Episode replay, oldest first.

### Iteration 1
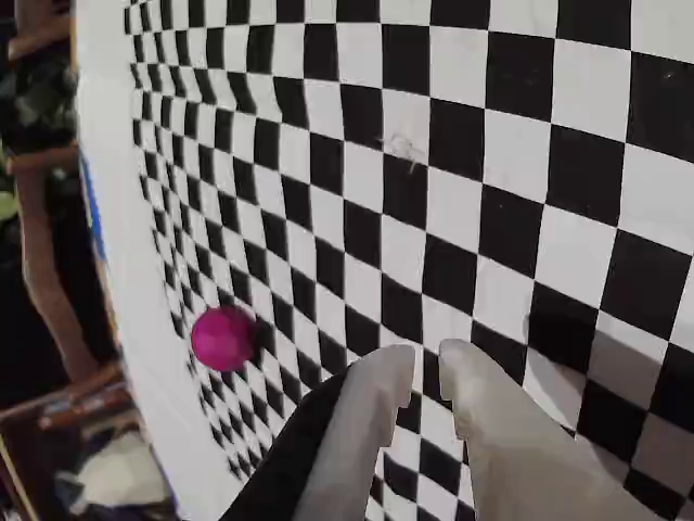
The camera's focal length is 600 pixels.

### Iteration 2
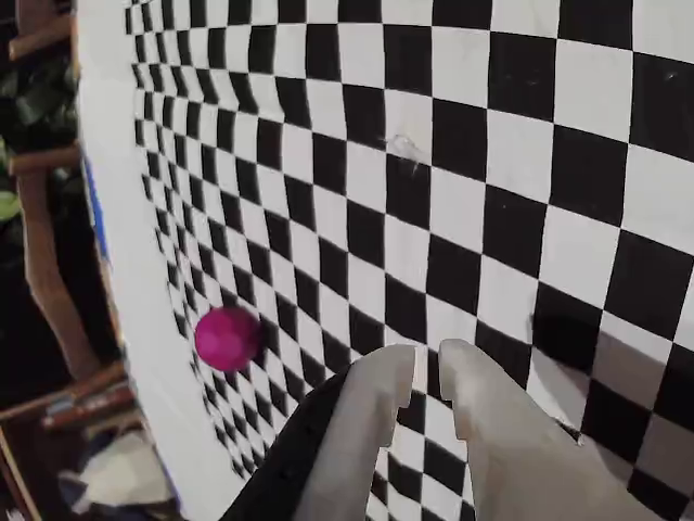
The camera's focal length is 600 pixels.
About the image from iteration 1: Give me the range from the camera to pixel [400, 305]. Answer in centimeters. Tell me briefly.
It's roughly 19.2 centimeters from the lens.
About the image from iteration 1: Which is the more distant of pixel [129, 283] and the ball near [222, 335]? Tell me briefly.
My answer is pixel [129, 283].
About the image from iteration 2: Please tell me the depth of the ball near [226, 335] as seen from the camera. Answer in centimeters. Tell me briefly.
27.8 centimeters.
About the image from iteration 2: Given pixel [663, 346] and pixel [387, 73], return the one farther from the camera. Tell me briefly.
Pixel [387, 73] is deeper.
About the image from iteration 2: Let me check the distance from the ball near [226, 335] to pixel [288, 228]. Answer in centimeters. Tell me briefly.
Around 7.4 centimeters.
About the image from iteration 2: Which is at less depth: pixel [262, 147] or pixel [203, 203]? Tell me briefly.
I'd say pixel [262, 147].
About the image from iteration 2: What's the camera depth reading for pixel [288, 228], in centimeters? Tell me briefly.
Close to 23.9 centimeters.
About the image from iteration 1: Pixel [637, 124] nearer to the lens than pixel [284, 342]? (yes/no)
yes
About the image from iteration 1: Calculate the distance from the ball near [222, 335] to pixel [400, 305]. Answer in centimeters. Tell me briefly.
About 12.2 centimeters.
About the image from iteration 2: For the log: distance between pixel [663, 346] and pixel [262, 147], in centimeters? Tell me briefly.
About 17.3 centimeters, straight-line.
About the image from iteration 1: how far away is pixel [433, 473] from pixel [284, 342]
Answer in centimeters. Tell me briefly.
approx 9.8 centimeters
